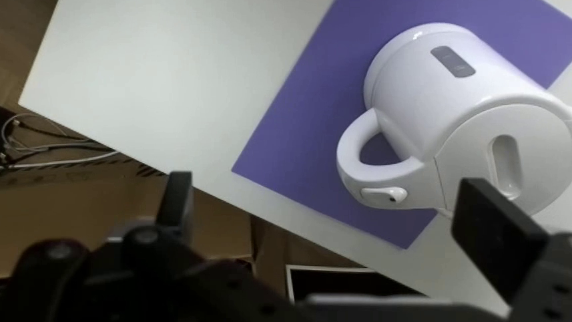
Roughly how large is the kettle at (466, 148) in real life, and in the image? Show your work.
True size: about 20.6 cm
Edge pixels: (364, 84), (550, 202)
Size in the image = sqrt((550 - 364)^2 + (202 - 84)^2) = 220 px
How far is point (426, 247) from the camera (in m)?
0.641
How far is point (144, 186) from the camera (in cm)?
115.6
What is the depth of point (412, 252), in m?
0.646
